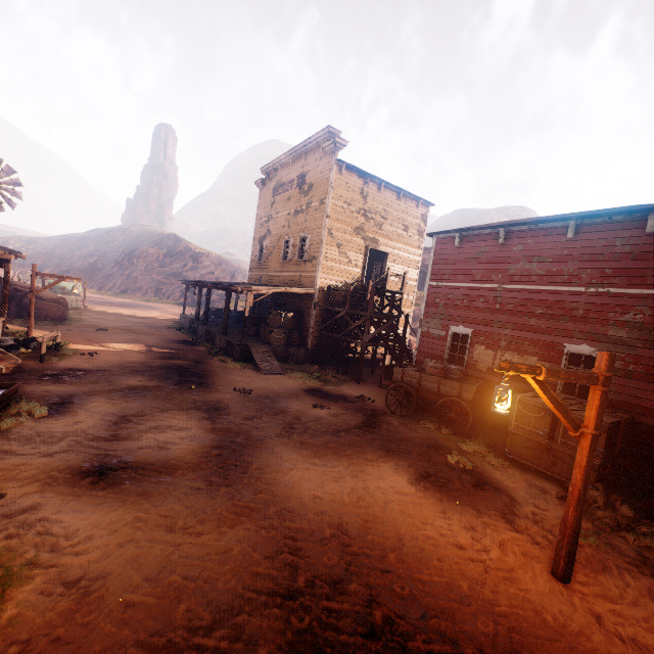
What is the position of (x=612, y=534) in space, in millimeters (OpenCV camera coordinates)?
(5336, 3885, 6109)

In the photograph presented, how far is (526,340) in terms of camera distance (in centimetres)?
1081

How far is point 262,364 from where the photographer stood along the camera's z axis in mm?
15039

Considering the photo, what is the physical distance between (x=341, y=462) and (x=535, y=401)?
5377mm

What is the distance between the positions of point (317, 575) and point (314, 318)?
1421 cm

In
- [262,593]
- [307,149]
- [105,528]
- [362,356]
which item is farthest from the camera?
[307,149]

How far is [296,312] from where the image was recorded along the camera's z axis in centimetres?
1927

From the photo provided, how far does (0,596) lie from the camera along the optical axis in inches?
133

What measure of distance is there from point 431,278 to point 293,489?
10.8m

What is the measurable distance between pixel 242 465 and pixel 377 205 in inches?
665

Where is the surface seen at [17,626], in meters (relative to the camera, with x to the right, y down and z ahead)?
(-2.97, 2.88, 3.14)

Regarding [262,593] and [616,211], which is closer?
[262,593]

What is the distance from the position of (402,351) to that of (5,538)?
14.9 meters

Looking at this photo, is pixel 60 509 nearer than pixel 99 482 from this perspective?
Yes

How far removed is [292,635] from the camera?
345 cm

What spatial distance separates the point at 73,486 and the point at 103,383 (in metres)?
5.90

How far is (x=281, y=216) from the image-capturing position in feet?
71.9

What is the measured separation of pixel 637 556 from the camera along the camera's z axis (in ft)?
18.4

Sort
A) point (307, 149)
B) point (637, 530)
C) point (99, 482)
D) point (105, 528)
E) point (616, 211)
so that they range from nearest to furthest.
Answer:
point (105, 528) → point (99, 482) → point (637, 530) → point (616, 211) → point (307, 149)

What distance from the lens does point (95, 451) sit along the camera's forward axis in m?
6.41

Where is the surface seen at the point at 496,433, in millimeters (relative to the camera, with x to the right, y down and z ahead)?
(5705, 3602, 11031)

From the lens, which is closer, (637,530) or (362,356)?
(637,530)

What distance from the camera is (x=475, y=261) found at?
12500 mm
